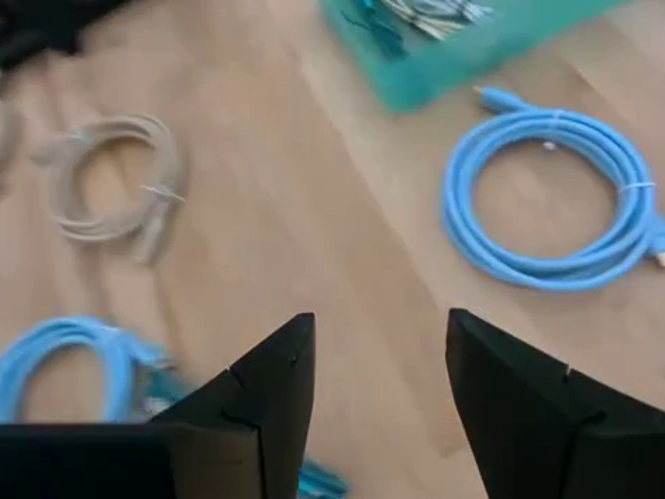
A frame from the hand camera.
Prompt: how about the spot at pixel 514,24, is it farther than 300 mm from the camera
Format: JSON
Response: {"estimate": true}

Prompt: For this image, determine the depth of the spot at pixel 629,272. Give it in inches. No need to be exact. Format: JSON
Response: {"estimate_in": 12}

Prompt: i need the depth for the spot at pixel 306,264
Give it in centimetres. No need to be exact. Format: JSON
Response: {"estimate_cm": 36}

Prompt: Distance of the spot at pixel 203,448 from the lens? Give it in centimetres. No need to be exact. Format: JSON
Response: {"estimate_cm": 4}

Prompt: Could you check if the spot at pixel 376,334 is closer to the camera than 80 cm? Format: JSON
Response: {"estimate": true}

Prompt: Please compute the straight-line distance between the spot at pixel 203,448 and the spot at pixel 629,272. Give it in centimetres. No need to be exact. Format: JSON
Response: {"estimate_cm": 33}

